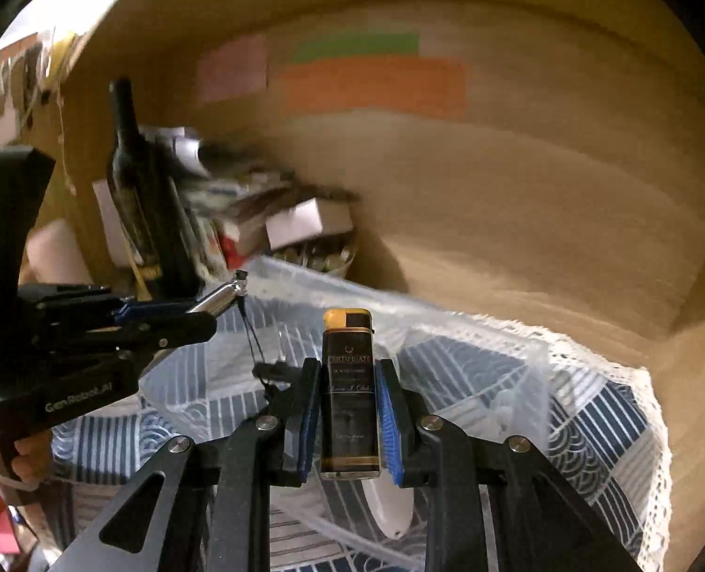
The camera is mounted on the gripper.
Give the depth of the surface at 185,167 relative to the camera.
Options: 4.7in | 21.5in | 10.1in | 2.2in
10.1in
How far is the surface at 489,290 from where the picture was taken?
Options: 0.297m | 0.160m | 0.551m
0.297m
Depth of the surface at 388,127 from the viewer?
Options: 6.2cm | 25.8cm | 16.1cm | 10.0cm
25.8cm
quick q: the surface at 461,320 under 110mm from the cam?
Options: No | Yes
No
